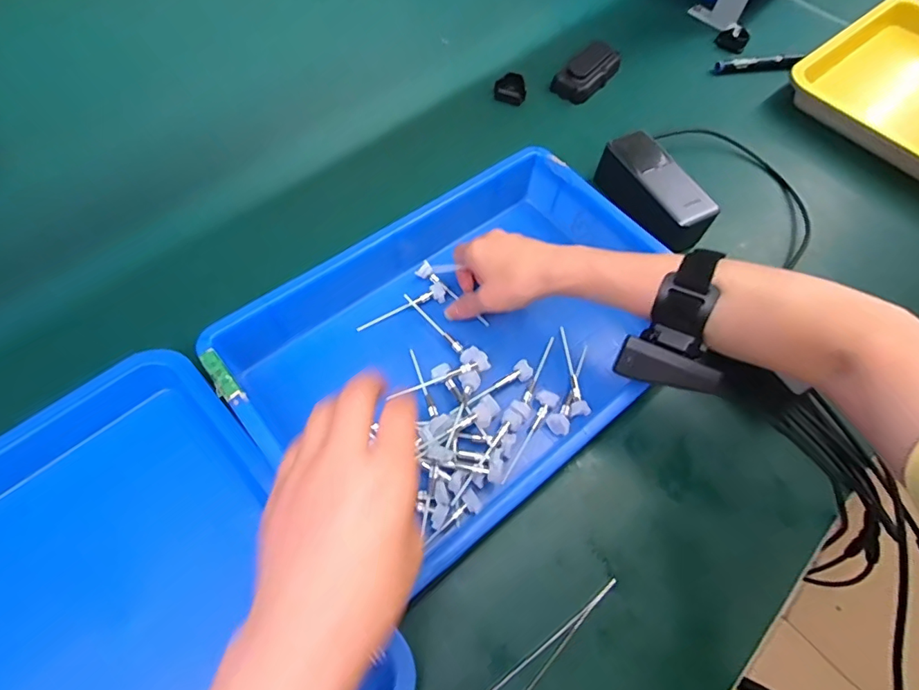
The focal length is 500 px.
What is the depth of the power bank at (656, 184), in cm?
52.4
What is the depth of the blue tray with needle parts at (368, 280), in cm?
42.5
